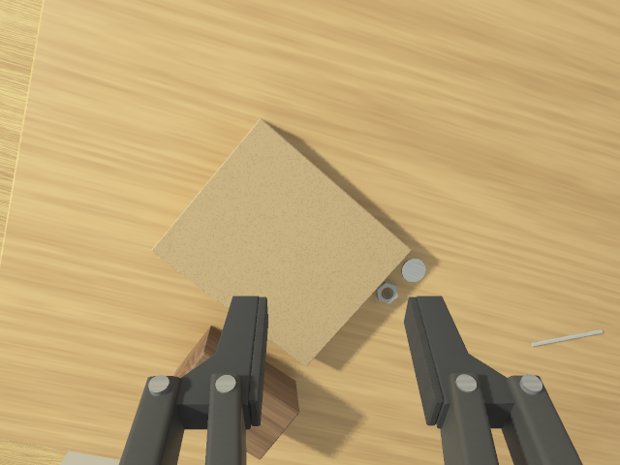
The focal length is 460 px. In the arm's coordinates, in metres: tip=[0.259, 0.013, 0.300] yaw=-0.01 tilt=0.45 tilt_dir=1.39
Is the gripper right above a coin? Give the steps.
Coin: at (413, 269)
Where the gripper would land: (294, 201)
Error right in the image ≈ 0.099 m
Error up in the image ≈ -0.061 m
Image right, in the arm's axes = (cos(yaw), sin(yaw)) = (cos(-0.01), sin(-0.01)) = (1.000, -0.010)
Image up, in the arm's axes = (-sin(yaw), cos(yaw)) = (0.010, 1.000)
Move = error right × image right + error up × image up = 0.099 × (1.000, -0.010) + (-0.061) × (0.010, 1.000) = (0.098, -0.062) m
New position = tip + move = (0.259, 0.013) + (0.098, -0.062) = (0.357, -0.049) m
Length of the move = √(0.098² + (-0.062)²) = 0.116 m
Lined up (within 0.02 m)? 0.116 ≥ 0.02, so no
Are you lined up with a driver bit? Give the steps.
Driver bit: at (567, 337)
Where the gripper would land: (294, 201)
Error right in the image ≈ 0.240 m
Error up in the image ≈ -0.127 m
Image right, in the arm's axes = (cos(yaw), sin(yaw)) = (cos(-0.01), sin(-0.01)) = (1.000, -0.010)
Image up, in the arm's axes = (-sin(yaw), cos(yaw)) = (0.010, 1.000)
Move = error right × image right + error up × image up = 0.240 × (1.000, -0.010) + (-0.127) × (0.010, 1.000) = (0.239, -0.129) m
New position = tip + move = (0.259, 0.013) + (0.239, -0.129) = (0.498, -0.116) m
Length of the move = √(0.239² + (-0.129)²) = 0.272 m
Lined up (within 0.02 m)? 0.272 ≥ 0.02, so no
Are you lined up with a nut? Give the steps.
Nut: at (389, 295)
Where the gripper would land: (294, 201)
Error right in the image ≈ 0.080 m
Error up in the image ≈ -0.082 m
Image right, in the arm's axes = (cos(yaw), sin(yaw)) = (cos(-0.01), sin(-0.01)) = (1.000, -0.010)
Image up, in the arm's axes = (-sin(yaw), cos(yaw)) = (0.010, 1.000)
Move = error right × image right + error up × image up = 0.080 × (1.000, -0.010) + (-0.082) × (0.010, 1.000) = (0.079, -0.083) m
New position = tip + move = (0.259, 0.013) + (0.079, -0.083) = (0.338, -0.070) m
Length of the move = √(0.079² + (-0.083)²) = 0.115 m
Lined up (within 0.02 m)? 0.115 ≥ 0.02, so no
